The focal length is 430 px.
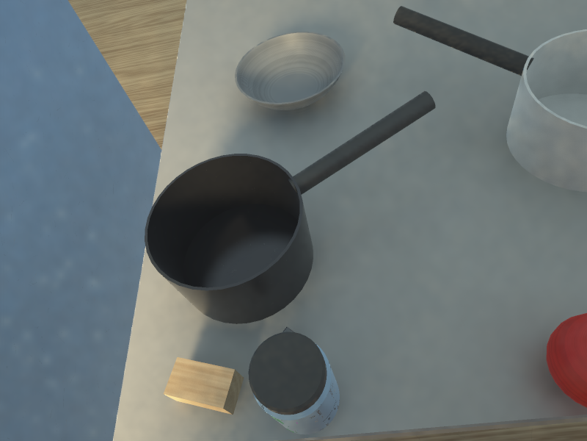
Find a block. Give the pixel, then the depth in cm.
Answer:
(204, 385), 41.2 cm

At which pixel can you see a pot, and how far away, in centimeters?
(249,225), 54.4 centimeters

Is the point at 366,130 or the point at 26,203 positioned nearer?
the point at 366,130

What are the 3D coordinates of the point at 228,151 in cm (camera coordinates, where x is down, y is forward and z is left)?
(-10.2, 63.1, 9.6)

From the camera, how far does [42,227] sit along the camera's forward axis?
0.781 meters

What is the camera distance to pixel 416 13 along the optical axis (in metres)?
0.533

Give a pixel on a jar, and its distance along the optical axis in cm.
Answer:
(294,383), 32.8 cm

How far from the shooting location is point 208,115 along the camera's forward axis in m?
0.683

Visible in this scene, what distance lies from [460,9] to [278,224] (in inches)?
19.75

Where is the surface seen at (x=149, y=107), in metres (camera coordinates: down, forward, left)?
(-0.477, 1.806, 0.610)

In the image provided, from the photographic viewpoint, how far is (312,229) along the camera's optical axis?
528 millimetres

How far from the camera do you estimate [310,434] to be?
1.318ft

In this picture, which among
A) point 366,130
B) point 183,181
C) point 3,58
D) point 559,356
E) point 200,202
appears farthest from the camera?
point 3,58

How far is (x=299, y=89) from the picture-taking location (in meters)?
0.673

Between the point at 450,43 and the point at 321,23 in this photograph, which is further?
the point at 321,23

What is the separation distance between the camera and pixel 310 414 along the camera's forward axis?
334mm

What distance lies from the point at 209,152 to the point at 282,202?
0.172 m

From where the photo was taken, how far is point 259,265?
1.668 feet

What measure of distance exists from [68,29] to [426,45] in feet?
2.557

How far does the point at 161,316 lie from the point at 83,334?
0.458 m
